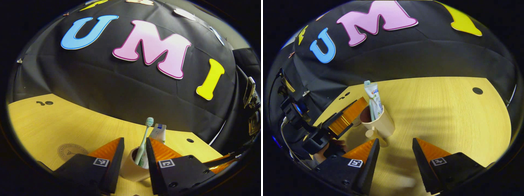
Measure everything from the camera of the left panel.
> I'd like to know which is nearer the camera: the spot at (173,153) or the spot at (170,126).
spot at (173,153)
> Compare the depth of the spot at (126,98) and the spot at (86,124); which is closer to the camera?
spot at (86,124)
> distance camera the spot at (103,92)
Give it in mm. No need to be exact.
422
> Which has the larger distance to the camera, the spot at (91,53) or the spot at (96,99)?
spot at (96,99)
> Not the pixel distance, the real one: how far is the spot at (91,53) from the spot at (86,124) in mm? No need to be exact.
373
